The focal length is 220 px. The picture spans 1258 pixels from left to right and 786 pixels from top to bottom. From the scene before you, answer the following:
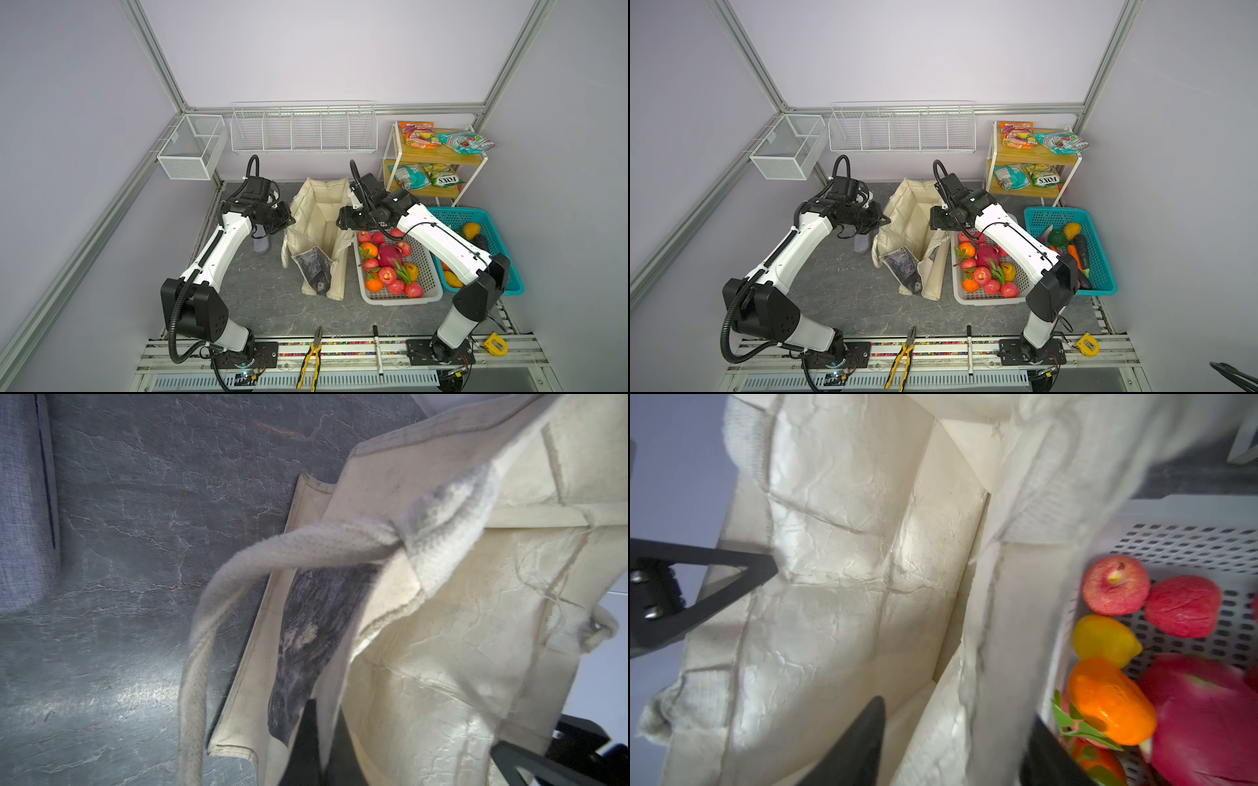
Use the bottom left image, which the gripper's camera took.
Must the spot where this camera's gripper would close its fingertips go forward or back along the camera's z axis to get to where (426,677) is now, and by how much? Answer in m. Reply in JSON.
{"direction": "forward", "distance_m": 0.140}

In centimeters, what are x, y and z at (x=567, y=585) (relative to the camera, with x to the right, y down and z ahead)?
(20.4, -0.2, 18.0)

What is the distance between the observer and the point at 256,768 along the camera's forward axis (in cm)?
31.3

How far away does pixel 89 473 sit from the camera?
0.183 m

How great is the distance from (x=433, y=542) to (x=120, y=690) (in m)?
0.295

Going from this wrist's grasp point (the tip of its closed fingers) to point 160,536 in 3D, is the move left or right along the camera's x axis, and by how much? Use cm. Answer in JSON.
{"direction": "left", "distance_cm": 15.4}

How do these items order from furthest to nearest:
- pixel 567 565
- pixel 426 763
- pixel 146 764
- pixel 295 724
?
pixel 146 764
pixel 426 763
pixel 567 565
pixel 295 724

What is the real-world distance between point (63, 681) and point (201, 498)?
0.648ft

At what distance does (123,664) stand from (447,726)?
319mm

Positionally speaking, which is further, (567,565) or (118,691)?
(118,691)

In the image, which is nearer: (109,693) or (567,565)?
(567,565)

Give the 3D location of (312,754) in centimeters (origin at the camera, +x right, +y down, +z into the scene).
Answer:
(-0.1, 4.6, 6.5)

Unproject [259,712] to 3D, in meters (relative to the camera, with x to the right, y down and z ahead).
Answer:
(-0.078, 0.156, 0.296)

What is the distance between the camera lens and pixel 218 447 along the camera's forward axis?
236 mm

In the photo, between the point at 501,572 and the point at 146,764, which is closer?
the point at 501,572

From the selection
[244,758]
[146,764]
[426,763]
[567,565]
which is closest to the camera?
[567,565]

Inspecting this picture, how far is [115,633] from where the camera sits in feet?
0.683

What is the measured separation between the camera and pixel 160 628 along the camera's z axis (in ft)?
0.751

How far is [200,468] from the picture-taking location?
229 mm

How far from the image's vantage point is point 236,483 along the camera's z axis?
0.251 m

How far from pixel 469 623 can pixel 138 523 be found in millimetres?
334

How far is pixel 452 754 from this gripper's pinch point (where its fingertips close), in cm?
19.0

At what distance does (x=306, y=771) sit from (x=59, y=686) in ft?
0.855

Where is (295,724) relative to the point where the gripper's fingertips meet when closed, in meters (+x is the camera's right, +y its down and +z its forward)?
(-0.009, 0.007, 0.005)

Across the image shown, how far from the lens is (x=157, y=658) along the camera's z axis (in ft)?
0.758

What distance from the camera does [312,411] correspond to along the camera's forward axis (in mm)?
295
